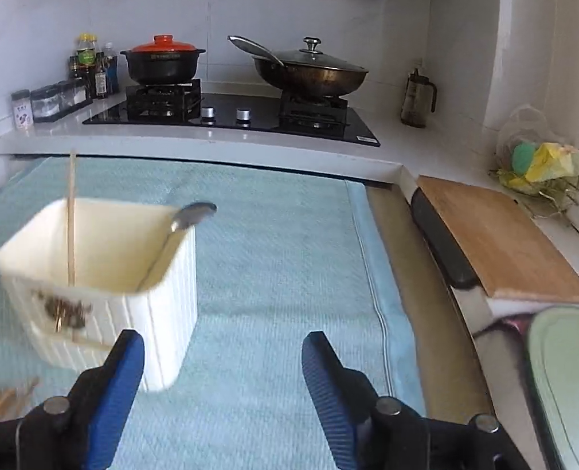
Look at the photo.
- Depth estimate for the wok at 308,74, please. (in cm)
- 79.5 cm
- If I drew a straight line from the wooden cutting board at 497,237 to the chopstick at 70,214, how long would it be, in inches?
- 21.8 in
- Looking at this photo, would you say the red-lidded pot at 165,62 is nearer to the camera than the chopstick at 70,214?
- no
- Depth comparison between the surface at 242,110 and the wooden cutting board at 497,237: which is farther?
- the surface at 242,110
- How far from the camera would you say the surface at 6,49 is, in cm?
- 63.0 cm
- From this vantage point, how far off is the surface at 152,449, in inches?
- 9.3 in
